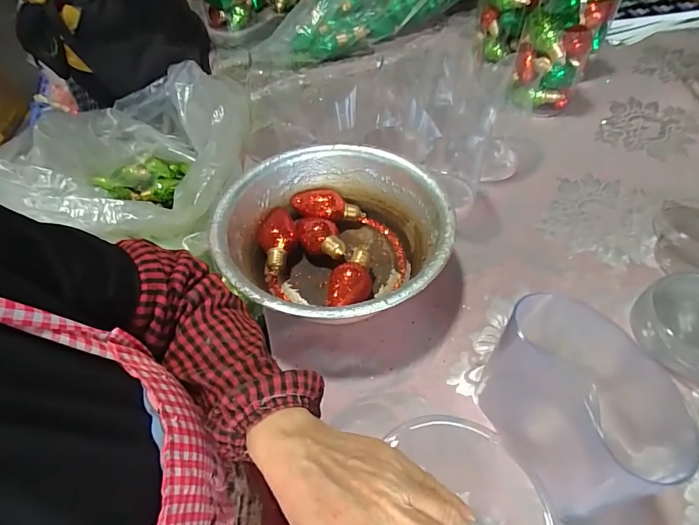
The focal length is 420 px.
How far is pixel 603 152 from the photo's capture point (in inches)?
29.35

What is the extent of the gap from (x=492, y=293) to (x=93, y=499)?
47.4cm

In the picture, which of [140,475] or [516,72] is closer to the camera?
[140,475]

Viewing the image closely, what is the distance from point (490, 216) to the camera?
25.27 inches

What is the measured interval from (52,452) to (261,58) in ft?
3.27

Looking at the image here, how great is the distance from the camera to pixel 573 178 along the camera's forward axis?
692 millimetres

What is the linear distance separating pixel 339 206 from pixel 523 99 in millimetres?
473

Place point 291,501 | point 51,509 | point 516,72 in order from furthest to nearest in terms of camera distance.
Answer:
point 516,72 → point 291,501 → point 51,509

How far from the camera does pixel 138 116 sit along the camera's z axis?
1.00m

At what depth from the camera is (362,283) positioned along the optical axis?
0.49 metres

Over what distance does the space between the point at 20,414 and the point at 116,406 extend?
0.05m

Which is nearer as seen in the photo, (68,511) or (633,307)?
(68,511)

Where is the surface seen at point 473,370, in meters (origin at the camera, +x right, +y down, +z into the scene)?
(0.142, 0.123, 0.473)

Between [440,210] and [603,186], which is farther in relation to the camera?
[603,186]

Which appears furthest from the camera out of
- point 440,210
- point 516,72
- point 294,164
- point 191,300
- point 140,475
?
point 516,72

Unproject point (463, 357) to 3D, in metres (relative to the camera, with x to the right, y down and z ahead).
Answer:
(0.133, 0.111, 0.488)

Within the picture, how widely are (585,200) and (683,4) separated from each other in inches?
35.05

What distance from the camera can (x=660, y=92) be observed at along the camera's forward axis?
0.86 metres

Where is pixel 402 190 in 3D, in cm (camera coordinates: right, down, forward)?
(7.5, -10.2, 58.6)

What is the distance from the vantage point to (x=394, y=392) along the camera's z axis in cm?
46.3

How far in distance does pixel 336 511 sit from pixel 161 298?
0.659 feet

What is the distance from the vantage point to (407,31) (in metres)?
1.11

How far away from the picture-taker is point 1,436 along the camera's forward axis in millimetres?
172
